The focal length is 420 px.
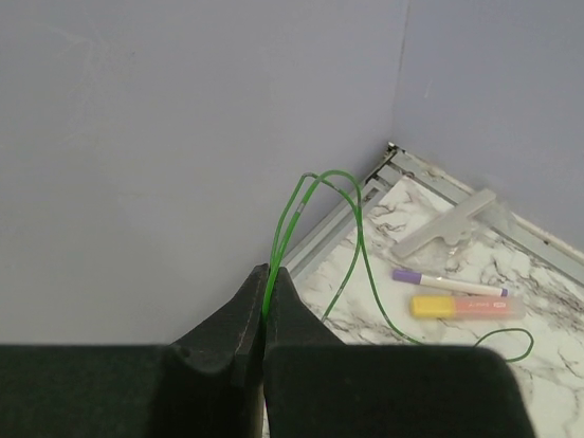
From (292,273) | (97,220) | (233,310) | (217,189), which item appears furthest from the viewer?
(292,273)

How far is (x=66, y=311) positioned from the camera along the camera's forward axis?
30.0cm

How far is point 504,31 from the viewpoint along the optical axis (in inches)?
14.42

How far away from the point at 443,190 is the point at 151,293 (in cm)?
37.7

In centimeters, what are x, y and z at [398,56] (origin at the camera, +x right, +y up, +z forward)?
(11.8, 18.0, 45.9)

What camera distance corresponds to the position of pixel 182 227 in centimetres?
34.5

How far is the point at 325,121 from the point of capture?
422 mm

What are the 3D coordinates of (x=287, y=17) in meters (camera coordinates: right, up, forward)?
(-0.003, 0.144, 0.295)

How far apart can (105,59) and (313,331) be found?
194mm

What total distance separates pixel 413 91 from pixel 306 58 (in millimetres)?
206

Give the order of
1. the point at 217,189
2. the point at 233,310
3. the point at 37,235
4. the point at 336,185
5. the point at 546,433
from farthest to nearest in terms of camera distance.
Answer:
the point at 336,185
the point at 546,433
the point at 217,189
the point at 37,235
the point at 233,310

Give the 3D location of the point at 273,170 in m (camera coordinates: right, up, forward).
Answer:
(-0.018, 0.046, 0.402)

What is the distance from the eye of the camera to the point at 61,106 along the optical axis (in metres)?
0.21

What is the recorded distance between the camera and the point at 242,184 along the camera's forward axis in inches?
14.78

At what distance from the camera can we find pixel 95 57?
0.689ft

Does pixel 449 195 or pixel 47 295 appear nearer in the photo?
pixel 47 295

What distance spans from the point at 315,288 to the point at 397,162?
0.22 m

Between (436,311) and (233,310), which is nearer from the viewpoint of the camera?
(233,310)

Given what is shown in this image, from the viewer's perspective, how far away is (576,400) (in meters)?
0.40

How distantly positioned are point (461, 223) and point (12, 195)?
44.3cm

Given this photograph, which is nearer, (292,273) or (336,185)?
(292,273)

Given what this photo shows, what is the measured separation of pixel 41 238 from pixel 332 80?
0.28 metres

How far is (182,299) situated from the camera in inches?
16.23
